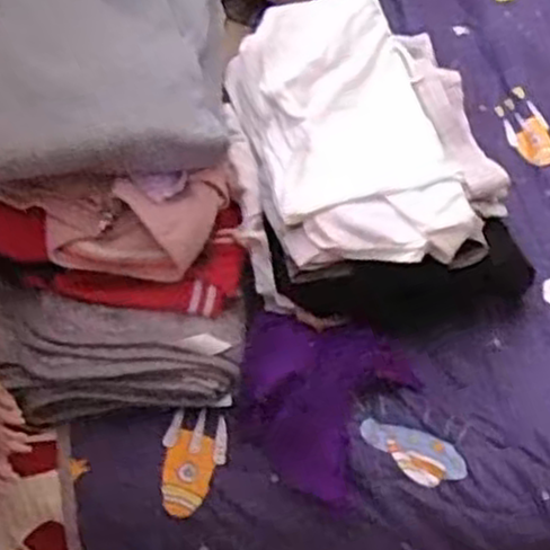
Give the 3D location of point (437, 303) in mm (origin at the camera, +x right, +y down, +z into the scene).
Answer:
(187, 33, 970)

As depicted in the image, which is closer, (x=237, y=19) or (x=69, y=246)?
(x=69, y=246)

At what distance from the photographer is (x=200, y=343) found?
33.48 inches

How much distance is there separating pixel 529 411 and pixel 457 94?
1.211ft

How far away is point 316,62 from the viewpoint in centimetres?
90.1

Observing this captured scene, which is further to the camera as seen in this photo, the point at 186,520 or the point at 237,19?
the point at 237,19

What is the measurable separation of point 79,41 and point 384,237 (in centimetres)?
35.0

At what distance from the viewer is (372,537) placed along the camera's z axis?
854 mm

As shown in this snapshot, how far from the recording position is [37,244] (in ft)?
2.808

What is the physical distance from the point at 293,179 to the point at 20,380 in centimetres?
33.7

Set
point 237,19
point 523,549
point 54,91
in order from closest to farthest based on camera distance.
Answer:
point 54,91 < point 523,549 < point 237,19

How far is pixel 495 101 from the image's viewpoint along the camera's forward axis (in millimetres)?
1187

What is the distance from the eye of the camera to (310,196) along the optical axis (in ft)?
2.743

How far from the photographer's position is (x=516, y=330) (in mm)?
945

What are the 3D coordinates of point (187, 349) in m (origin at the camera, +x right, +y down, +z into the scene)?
(-0.088, 0.075, 0.846)

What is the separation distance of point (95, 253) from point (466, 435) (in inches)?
16.65

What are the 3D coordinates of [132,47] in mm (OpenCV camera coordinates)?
(-141, -225, 842)

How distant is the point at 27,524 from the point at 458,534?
1.435 feet

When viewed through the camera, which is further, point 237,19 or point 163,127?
point 237,19

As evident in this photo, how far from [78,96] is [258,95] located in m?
0.220

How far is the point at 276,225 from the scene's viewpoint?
0.851 meters

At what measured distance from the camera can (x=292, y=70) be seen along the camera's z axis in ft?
2.935

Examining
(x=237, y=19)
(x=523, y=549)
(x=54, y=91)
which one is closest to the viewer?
(x=54, y=91)
